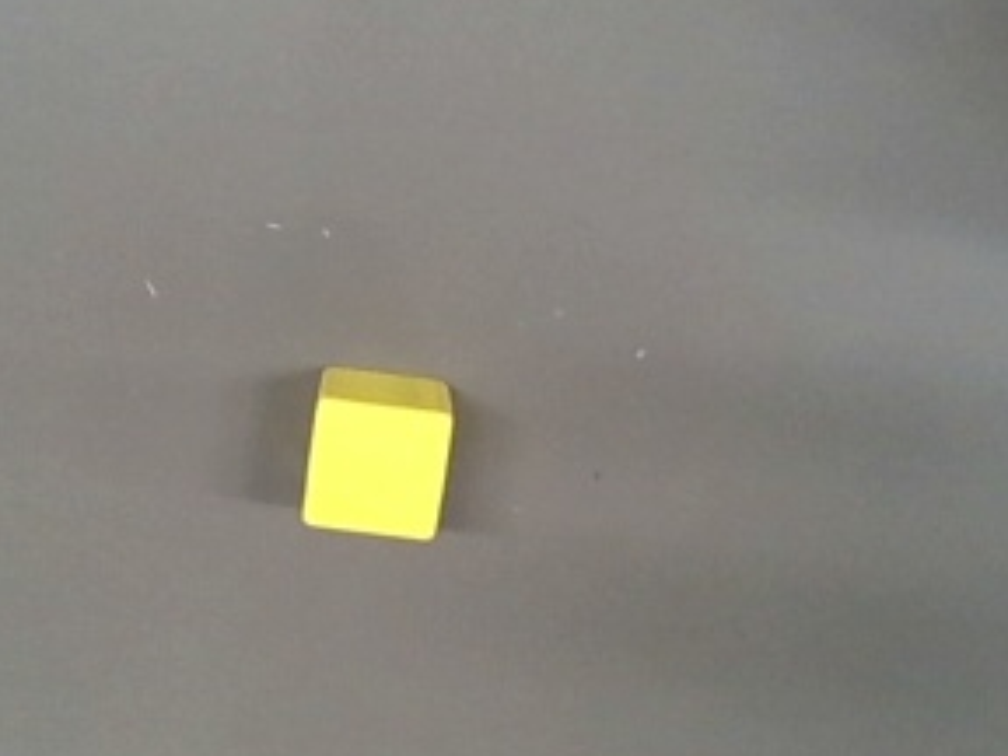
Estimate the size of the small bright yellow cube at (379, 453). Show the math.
Actual span ≈ 6.1 cm
Edges: (369, 534), (389, 374)
Span in the image = sqrt((389 - 369)^2 + (534 - 374)^2) = 161 px
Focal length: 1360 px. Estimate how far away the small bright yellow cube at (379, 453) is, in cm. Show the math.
Depth = focal length * actual span / span in the image = 1360 * 6.1 / 161 = 51.5 cm
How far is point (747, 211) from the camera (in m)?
0.52
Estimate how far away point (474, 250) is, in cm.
52.2
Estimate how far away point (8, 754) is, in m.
0.57
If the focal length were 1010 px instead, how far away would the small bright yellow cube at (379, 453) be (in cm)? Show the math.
Depth = focal length * actual span / span in the image = 1010 * 6.1 / 161 = 38.3 cm
